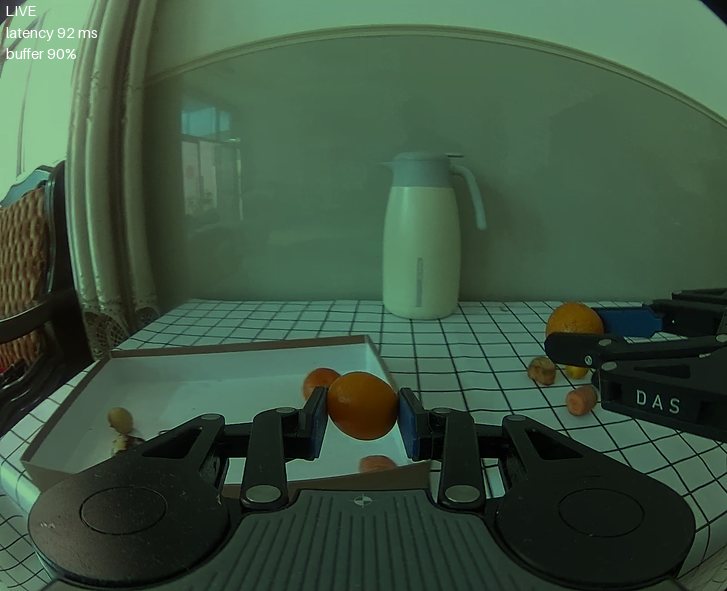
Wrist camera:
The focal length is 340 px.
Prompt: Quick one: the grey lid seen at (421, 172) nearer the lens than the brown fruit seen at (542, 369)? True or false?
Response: False.

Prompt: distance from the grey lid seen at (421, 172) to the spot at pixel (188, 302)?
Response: 54.6 centimeters.

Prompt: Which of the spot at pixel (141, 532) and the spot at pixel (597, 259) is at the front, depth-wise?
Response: The spot at pixel (141, 532).

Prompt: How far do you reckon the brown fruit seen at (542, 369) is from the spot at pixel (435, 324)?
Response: 21.7 centimeters.

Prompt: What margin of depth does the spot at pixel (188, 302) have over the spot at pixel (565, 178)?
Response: 10.7 centimeters.

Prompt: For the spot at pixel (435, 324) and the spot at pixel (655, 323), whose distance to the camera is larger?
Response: The spot at pixel (435, 324).

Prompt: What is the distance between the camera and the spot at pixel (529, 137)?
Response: 55.4 centimeters.

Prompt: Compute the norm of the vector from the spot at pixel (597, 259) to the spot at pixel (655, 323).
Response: 59.7 centimeters.

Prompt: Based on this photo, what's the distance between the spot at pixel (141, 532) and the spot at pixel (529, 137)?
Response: 74.4 centimeters.

